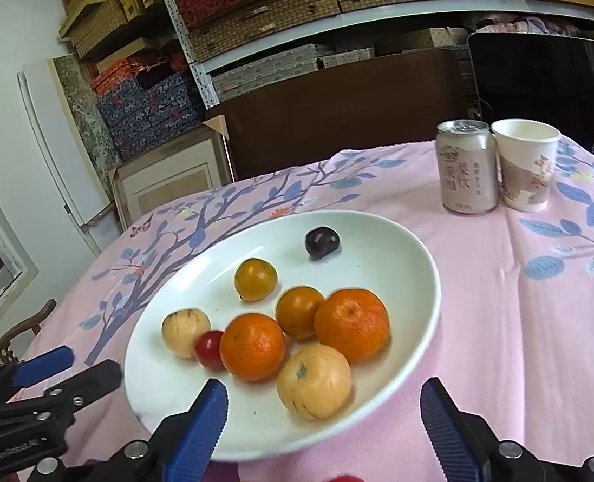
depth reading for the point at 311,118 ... 43 in
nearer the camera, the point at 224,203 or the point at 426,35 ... The point at 224,203
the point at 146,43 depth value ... 50 in
